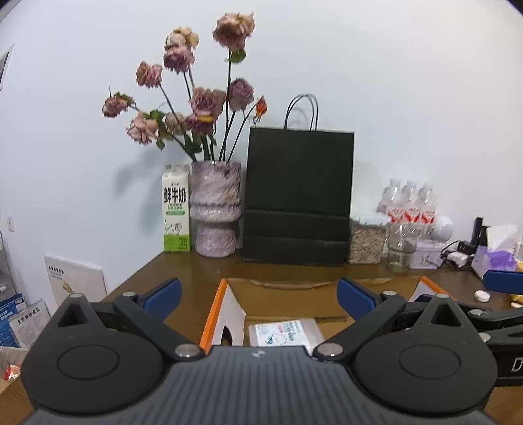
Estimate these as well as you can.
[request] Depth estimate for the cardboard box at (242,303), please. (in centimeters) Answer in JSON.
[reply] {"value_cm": 34.8}
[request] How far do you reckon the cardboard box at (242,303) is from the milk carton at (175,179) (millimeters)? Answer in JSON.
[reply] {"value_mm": 385}
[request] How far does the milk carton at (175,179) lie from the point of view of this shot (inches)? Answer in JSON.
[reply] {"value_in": 23.4}
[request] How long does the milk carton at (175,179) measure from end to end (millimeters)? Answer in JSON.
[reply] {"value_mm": 229}
